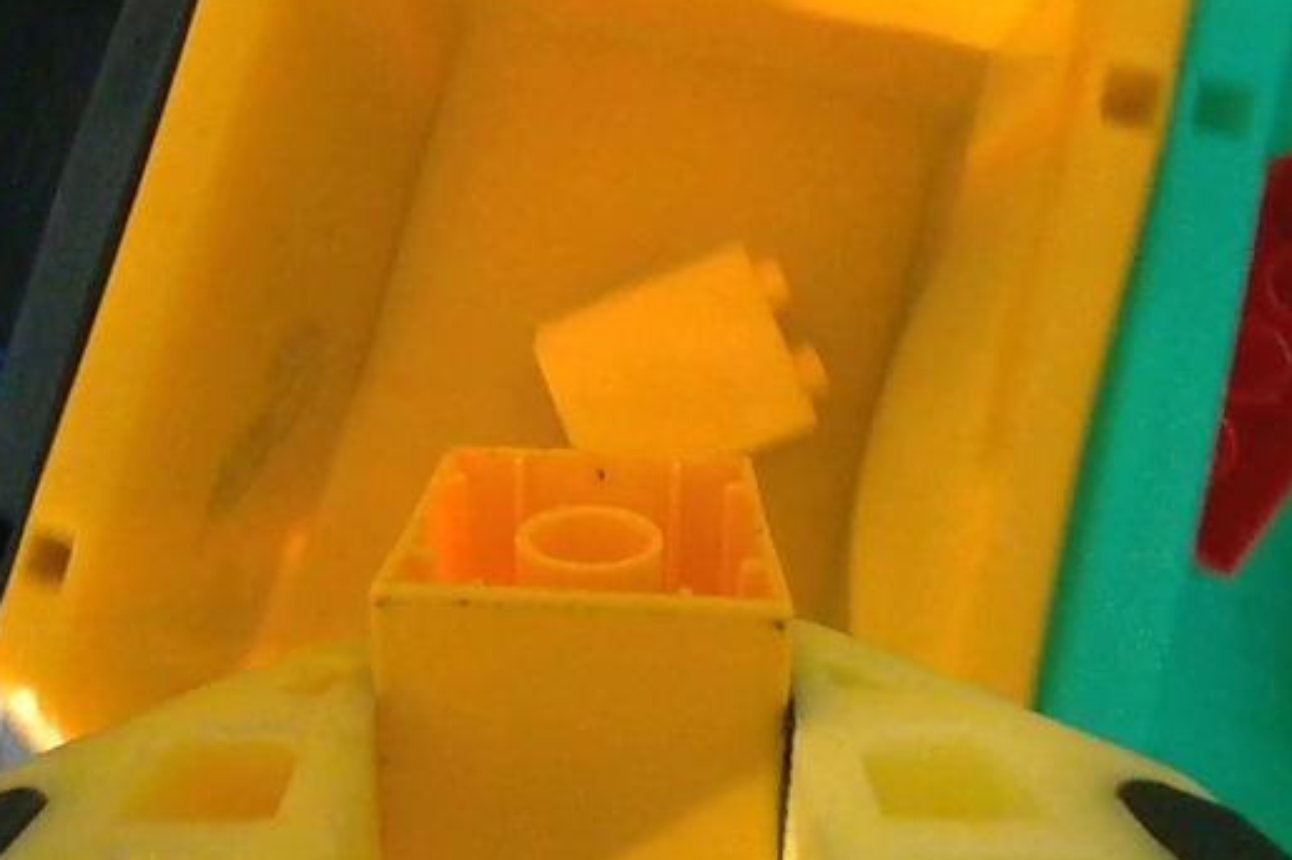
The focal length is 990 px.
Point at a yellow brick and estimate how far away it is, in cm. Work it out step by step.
Location: (575, 660)
Opposite edges: (375, 679), (788, 679)
Size in pixels = 788 - 375 = 413 px
True size ≈ 3.1 cm
Distance = focal length × true size / size in pixels = 990 × 3.1 / 413 = 7.4 cm
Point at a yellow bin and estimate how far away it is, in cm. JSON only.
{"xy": [397, 83], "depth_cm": 17.3}
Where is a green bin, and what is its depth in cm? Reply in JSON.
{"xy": [1152, 510], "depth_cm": 10.9}
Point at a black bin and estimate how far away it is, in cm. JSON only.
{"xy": [94, 209], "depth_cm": 12.9}
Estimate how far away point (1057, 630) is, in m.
0.110
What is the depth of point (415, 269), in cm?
19.7
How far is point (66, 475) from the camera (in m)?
0.124
